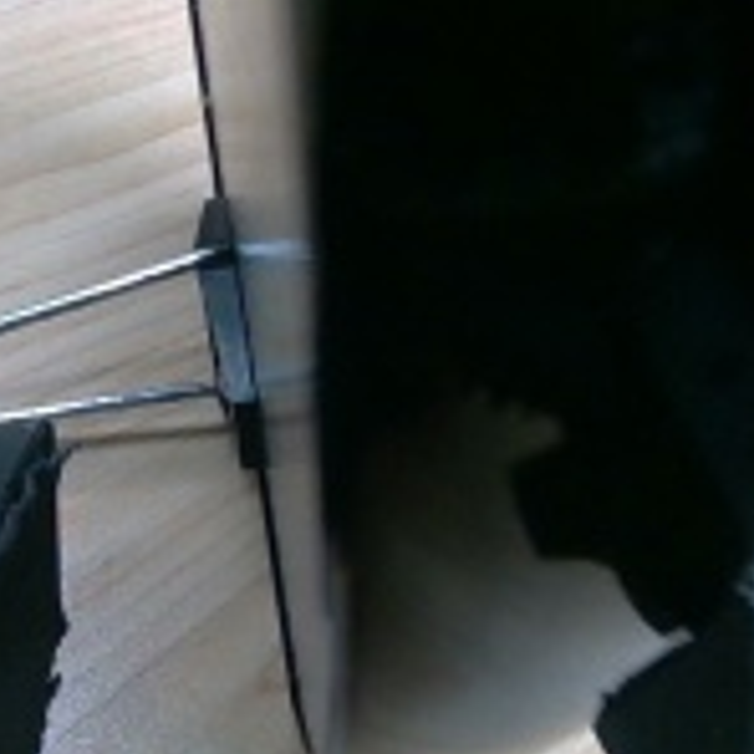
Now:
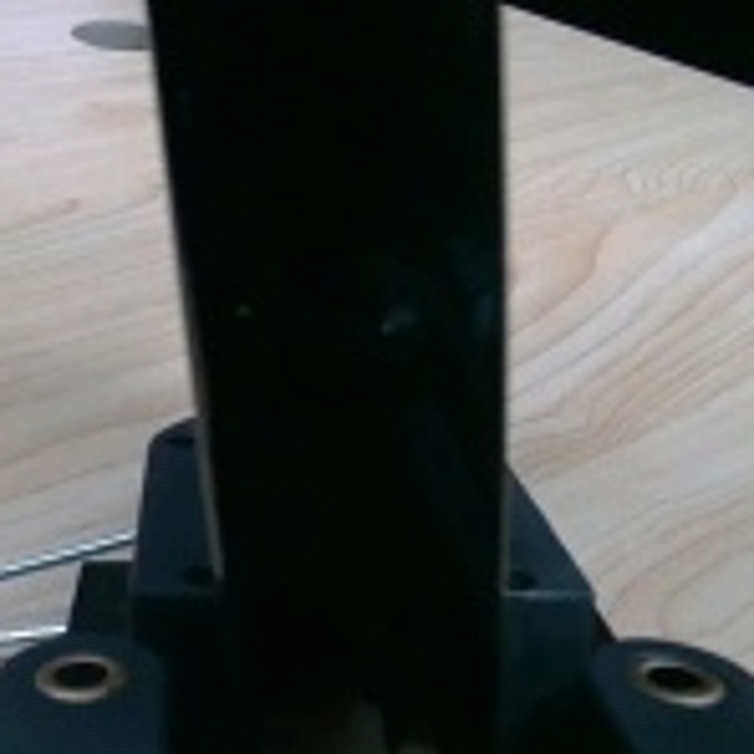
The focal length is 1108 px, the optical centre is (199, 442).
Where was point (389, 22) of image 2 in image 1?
moved
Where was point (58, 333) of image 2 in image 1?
out of view
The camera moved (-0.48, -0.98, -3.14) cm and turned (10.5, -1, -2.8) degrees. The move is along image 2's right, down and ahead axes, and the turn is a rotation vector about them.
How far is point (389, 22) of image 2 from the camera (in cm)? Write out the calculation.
Match in image 1: it moved, so can't triangulate
Depth by eye ~ 5.3 cm
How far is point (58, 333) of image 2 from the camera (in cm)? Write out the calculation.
Match in image 1: out of view, so can't triangulate
Depth by eye ~ 28.3 cm
